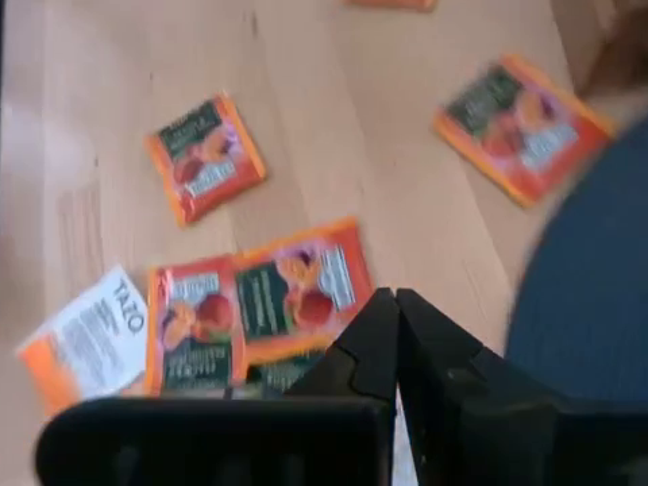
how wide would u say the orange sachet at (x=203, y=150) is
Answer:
6.3 centimetres
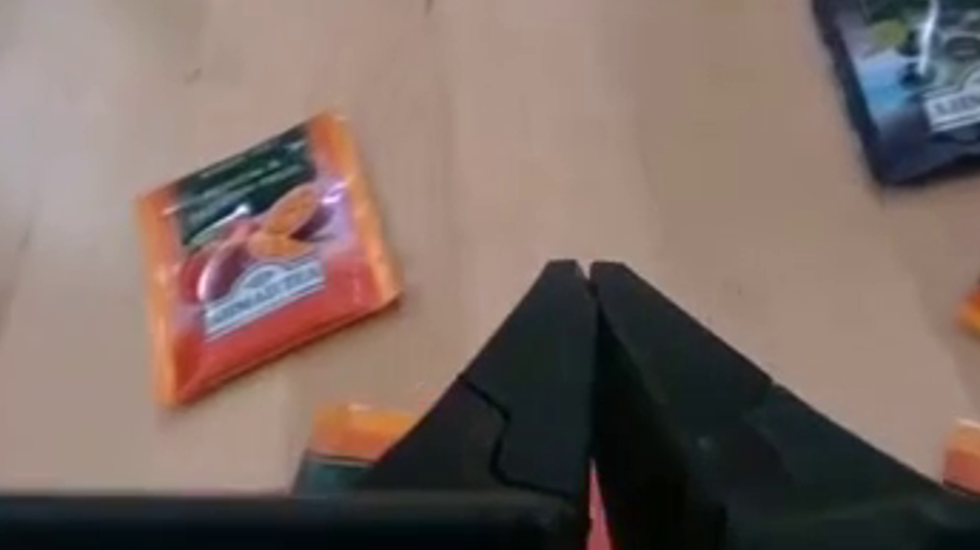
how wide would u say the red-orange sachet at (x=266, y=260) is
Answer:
6.5 centimetres
